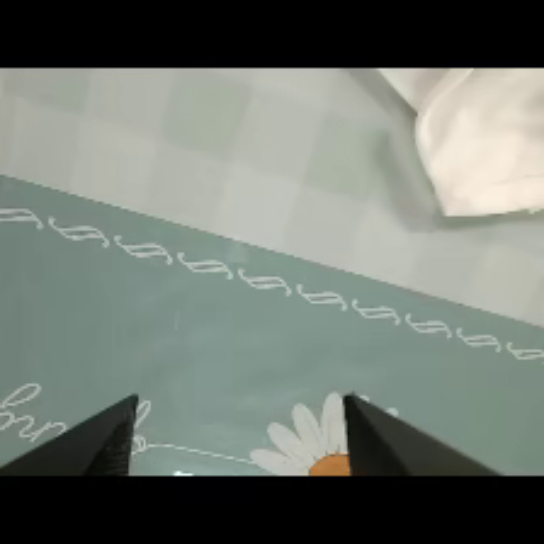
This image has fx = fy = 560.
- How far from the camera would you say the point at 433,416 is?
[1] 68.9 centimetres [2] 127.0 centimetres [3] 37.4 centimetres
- [3]
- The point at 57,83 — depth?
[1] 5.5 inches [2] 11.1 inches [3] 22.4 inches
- [2]
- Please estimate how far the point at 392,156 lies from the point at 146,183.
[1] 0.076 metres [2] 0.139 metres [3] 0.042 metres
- [2]
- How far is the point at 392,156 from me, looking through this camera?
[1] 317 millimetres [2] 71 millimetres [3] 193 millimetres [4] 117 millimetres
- [1]
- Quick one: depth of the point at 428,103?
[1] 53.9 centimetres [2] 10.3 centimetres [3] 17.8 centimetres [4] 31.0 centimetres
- [4]
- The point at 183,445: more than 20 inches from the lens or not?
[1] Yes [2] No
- [2]
